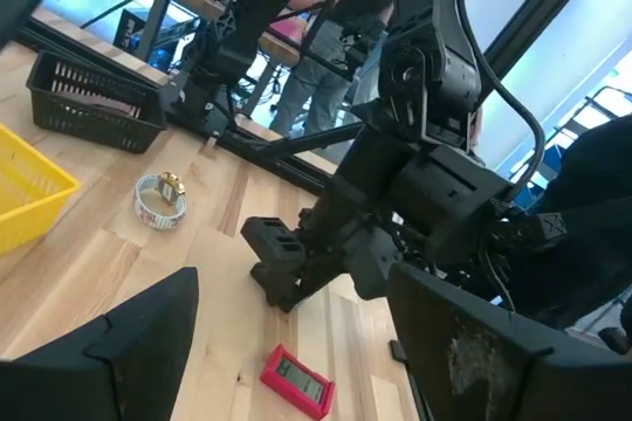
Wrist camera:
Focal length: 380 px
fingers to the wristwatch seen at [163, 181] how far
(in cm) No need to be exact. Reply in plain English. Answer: 35 centimeters in a straight line.
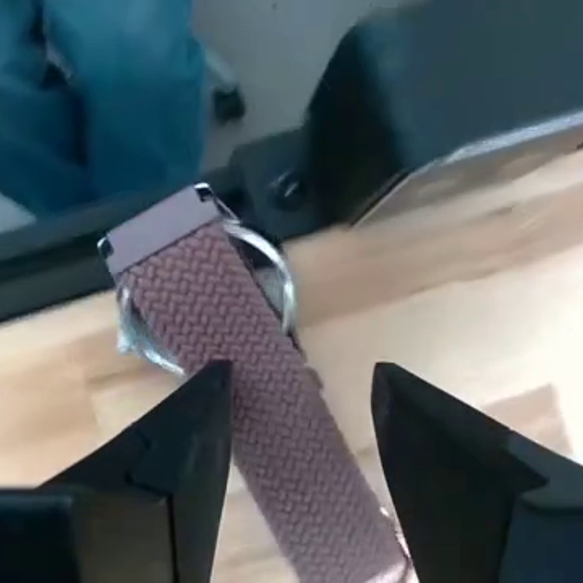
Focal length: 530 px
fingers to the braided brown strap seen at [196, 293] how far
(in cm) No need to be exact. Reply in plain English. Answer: 3 centimeters in a straight line.
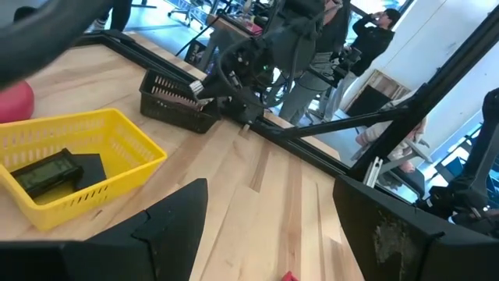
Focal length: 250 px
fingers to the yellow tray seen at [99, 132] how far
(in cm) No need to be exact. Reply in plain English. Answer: 33 centimeters in a straight line.
